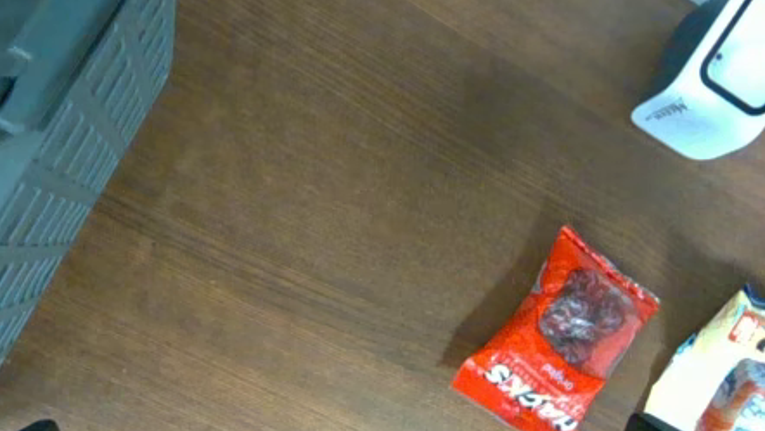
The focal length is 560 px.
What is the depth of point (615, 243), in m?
0.503
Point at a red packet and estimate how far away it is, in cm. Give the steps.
Location: (537, 373)
Edges: (510, 422), (612, 265)
Size in the image = √((612 − 510)² + (422 − 265)²) = 187 px
Real size ≈ 15.6 cm
Distance from the camera = focal length × real size ÷ size in the image = 560 × 15.6 ÷ 187 = 46.7 cm
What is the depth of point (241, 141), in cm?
43.9
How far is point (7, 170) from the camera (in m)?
0.155
